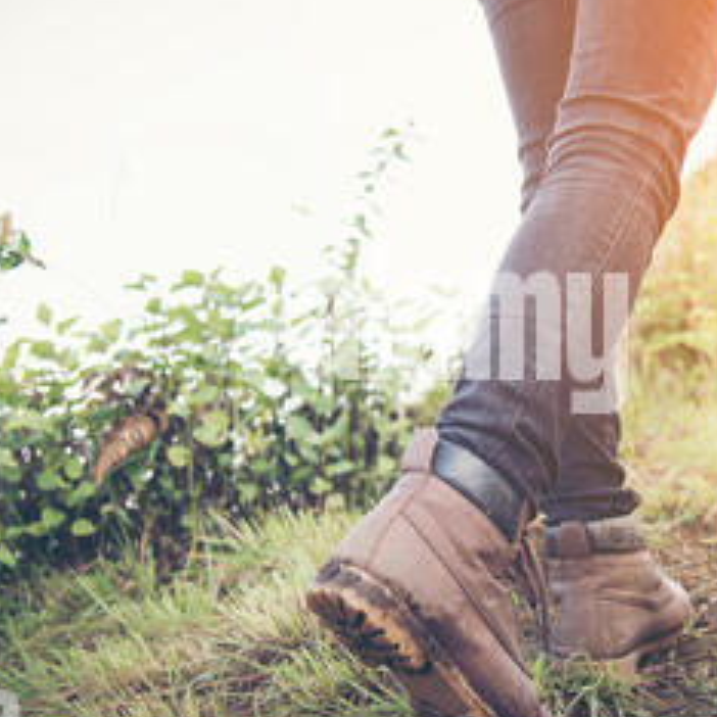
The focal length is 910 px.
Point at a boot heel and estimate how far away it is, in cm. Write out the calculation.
Position in the image: (369, 620)
Opposite edges: (317, 580), (424, 672)
Size in the image = √((424 - 317)² + (672 - 580)²) = 141 px
Real size ≈ 9.9 cm
Depth = focal length × real size / size in the image = 910 × 9.9 / 141 = 63.9 cm
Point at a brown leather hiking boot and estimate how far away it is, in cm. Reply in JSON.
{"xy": [445, 605], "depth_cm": 65.3}
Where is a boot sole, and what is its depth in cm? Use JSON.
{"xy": [424, 672], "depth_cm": 65.5}
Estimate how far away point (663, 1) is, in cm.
75.3
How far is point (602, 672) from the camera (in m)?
0.92
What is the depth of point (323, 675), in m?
0.96
